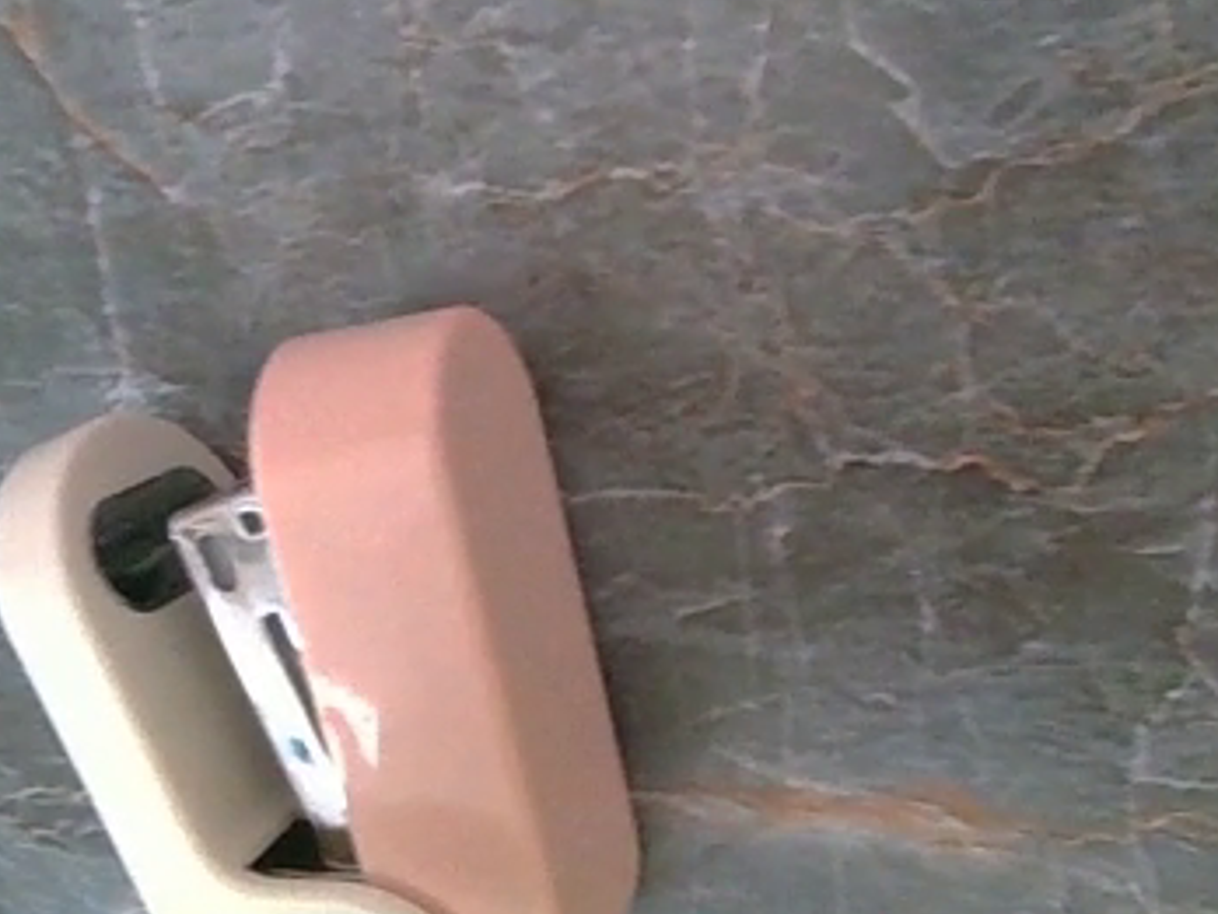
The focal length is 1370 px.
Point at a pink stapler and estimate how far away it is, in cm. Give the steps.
Pixel: (313, 670)
Edges: (121, 850), (595, 659)
Apparent span = √((595 - 121)² + (850 - 659)²) = 511 px
Real span ≈ 4.1 cm
Depth = focal length × real span / apparent span = 1370 × 4.1 / 511 = 11.0 cm
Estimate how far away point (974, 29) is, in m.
0.101
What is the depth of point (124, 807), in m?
0.109
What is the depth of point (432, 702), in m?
0.102
